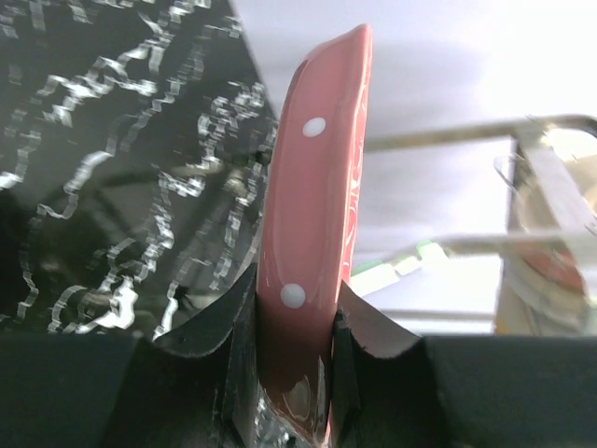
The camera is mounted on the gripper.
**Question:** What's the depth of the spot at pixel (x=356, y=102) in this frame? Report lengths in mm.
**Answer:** The camera is 99 millimeters from the spot at pixel (x=356, y=102).

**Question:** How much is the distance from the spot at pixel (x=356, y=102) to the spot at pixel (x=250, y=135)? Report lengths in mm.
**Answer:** Somewhere around 441 millimeters.

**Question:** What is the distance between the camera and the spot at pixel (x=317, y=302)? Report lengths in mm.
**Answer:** It's about 93 millimeters away.

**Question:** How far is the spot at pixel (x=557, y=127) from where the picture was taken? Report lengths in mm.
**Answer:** Roughly 415 millimeters.

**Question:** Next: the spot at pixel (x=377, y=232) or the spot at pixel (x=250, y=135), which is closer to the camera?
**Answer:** It's the spot at pixel (x=250, y=135).

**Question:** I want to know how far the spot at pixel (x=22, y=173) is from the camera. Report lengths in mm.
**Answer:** 222 millimeters or so.

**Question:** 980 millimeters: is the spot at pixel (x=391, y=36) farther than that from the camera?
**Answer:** Nope.

